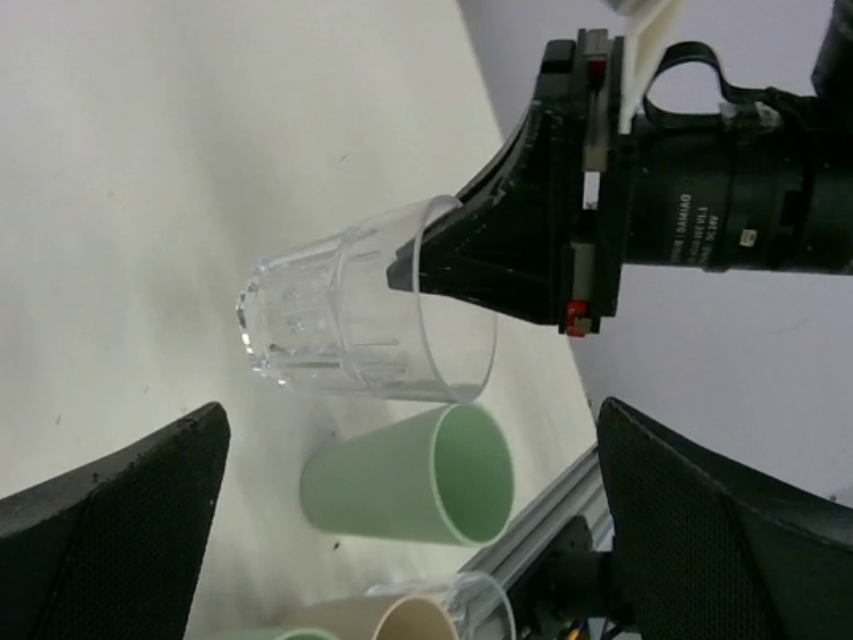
[request] Taking the point where the gripper's fingers meet when closed as the origin, give the x, y, z location of the mint-green cup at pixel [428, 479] in mm along the camera axes, x right, y down, z forward.
[reply] (9, 60, 191)
